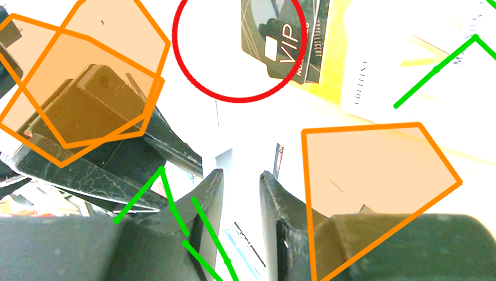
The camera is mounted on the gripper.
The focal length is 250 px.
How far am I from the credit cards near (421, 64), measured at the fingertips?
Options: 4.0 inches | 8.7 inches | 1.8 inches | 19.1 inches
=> 4.0 inches
